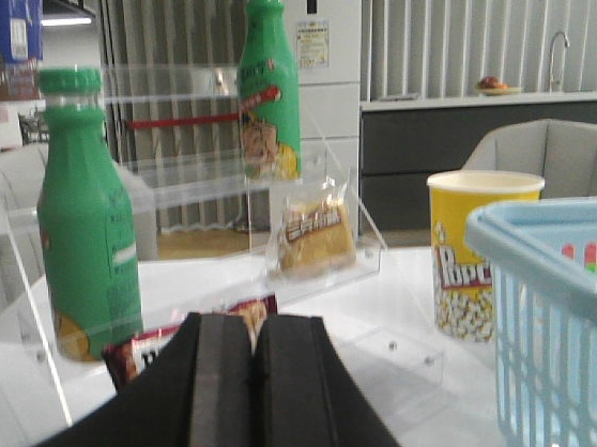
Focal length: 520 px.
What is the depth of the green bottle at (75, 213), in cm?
35.2
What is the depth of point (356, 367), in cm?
55.9
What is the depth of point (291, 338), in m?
0.102
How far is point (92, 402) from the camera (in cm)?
51.4
